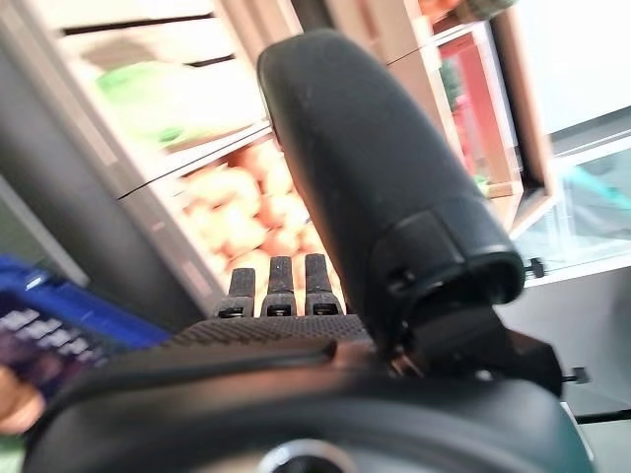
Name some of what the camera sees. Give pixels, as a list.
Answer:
- basket (39, 326)

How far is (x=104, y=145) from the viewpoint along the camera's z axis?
0.548ft
